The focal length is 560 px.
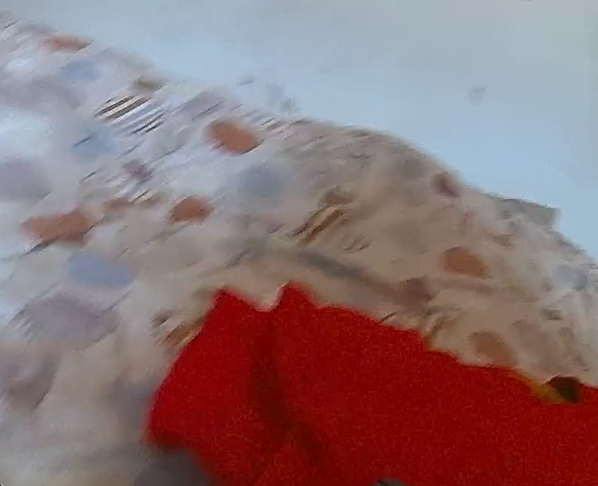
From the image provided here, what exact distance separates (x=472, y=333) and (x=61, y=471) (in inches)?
14.33

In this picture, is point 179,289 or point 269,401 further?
point 179,289

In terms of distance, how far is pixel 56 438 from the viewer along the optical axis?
0.741 feet

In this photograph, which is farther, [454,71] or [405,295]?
[454,71]

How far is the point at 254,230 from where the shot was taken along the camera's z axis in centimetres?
53.5

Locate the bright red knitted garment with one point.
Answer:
(369,430)

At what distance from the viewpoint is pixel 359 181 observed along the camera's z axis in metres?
0.663

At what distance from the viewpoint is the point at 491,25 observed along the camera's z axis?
1.443 meters

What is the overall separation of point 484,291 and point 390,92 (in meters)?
1.050

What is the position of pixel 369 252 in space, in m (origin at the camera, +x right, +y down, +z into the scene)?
(0.072, 0.008, 0.577)

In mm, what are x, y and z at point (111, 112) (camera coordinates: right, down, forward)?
(-216, -163, 638)

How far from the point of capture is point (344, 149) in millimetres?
698

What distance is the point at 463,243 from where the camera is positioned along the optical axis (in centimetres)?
65.1

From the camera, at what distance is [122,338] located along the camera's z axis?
315 mm

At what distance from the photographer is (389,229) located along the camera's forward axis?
0.630 meters

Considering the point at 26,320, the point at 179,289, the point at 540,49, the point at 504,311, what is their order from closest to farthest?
the point at 26,320
the point at 179,289
the point at 504,311
the point at 540,49

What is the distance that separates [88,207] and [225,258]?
125mm

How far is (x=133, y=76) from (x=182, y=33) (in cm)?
85.6
